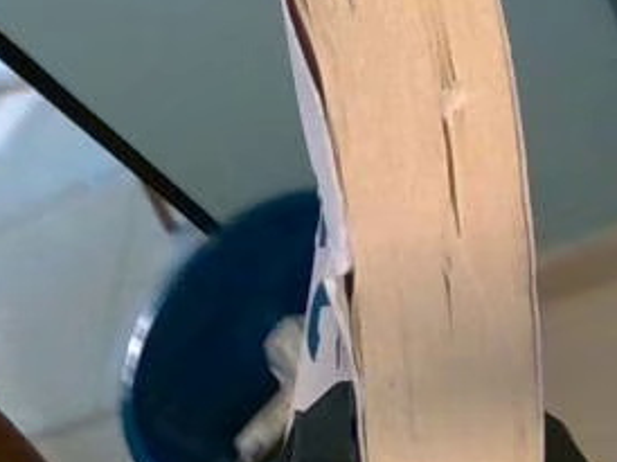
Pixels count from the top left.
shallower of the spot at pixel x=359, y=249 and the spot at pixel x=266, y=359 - The spot at pixel x=359, y=249.
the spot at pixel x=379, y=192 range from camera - 2.9 inches.
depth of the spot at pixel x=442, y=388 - 2.7 inches.
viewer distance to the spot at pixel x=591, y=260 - 35.6 inches.
